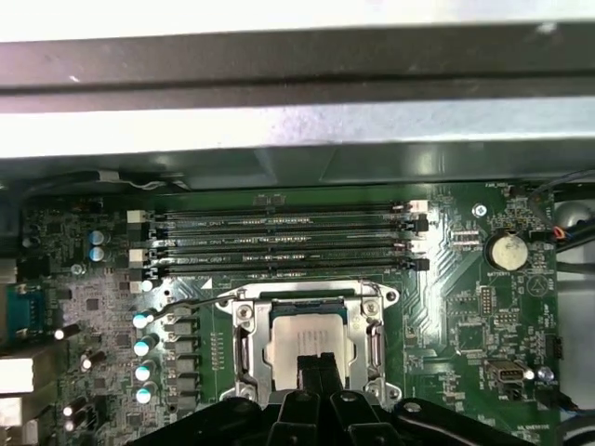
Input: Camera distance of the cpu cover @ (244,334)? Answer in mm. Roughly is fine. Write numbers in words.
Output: two hundred five millimetres
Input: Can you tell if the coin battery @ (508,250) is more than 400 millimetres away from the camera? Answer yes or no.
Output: no
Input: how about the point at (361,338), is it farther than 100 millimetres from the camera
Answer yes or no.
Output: yes
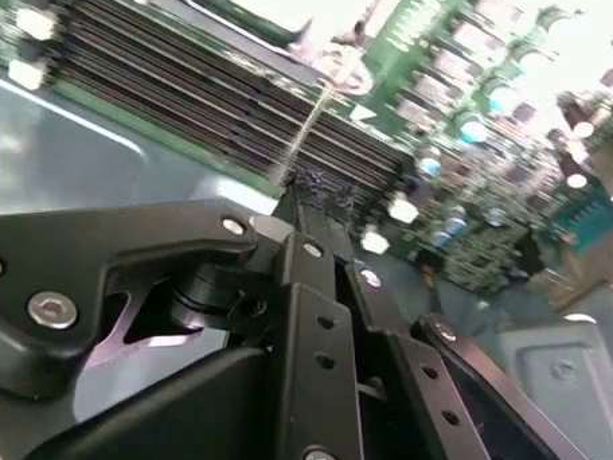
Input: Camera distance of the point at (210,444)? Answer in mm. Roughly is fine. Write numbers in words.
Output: sixty-six millimetres
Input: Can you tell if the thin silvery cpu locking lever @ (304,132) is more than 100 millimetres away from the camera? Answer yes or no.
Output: yes
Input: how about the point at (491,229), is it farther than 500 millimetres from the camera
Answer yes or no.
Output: no
